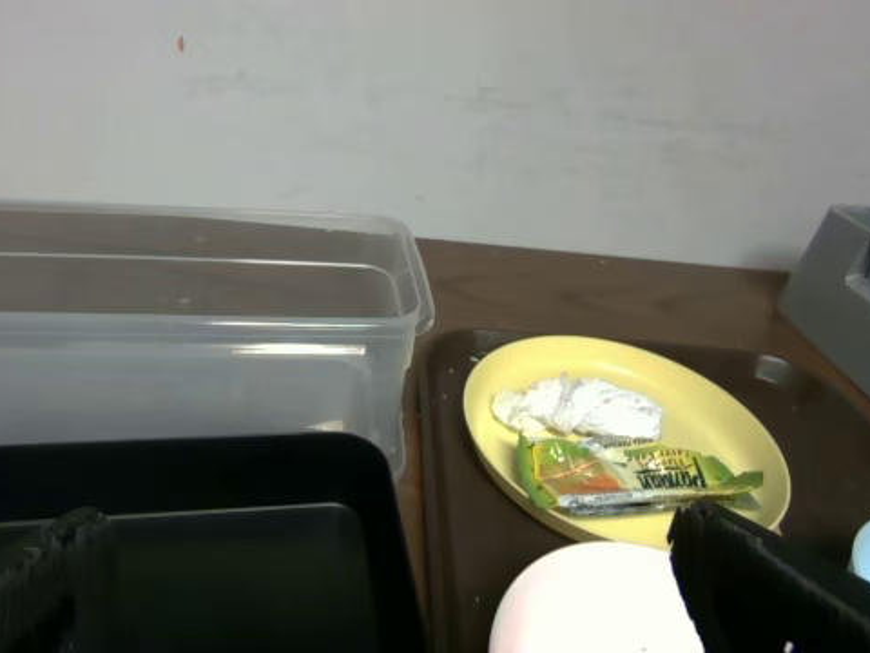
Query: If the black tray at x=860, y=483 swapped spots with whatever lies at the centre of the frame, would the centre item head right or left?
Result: Right.
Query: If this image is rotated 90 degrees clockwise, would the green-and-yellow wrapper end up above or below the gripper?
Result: Below.
